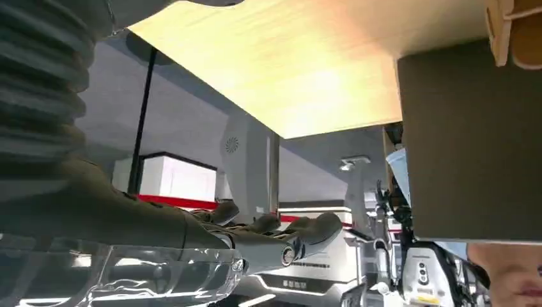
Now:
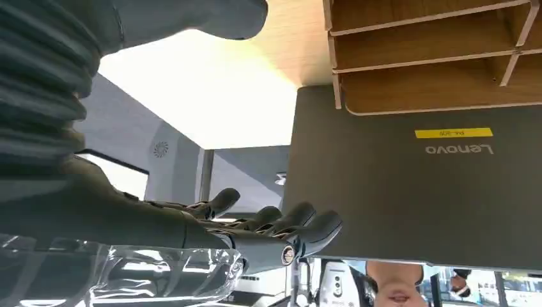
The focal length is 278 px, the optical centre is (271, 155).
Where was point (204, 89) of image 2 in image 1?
[291, 76]
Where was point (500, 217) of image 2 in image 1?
out of view
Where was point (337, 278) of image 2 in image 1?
[422, 265]
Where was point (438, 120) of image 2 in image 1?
out of view
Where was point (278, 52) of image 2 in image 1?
[377, 21]
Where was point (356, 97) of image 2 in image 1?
[529, 47]
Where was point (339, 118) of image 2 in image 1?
[458, 84]
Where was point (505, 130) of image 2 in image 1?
out of view
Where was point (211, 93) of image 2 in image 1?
[298, 79]
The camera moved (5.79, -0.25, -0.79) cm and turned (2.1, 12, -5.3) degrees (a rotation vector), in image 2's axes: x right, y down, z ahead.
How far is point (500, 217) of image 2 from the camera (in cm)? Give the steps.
Same point in image 1: out of view, so can't triangulate
Depth ~ 23.5 cm
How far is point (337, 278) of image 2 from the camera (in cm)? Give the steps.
Same point in image 1: (422, 265)
Lens distortion: small
With the camera's turn undone = (422, 265) rotated by (-2.1, -12, 5.3) degrees = (345, 278)
Parallax in x = 345 - 337 = 8 px, too small to triangulate
Depth ~ 191.5 cm
